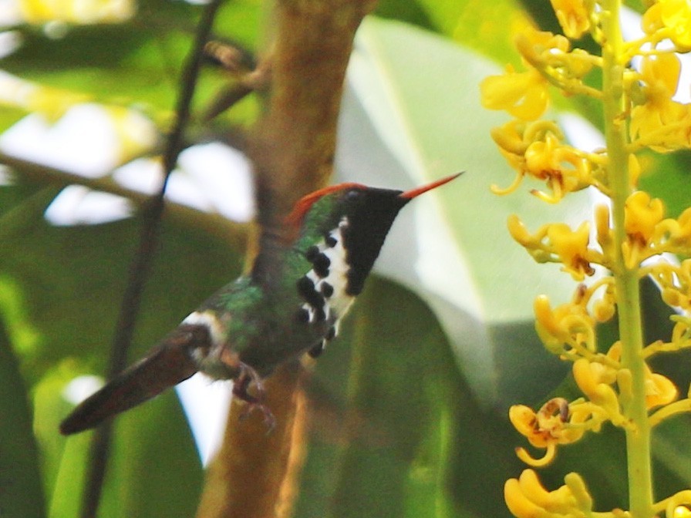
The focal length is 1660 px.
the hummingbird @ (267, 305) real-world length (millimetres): 76
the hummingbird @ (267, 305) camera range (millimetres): 270
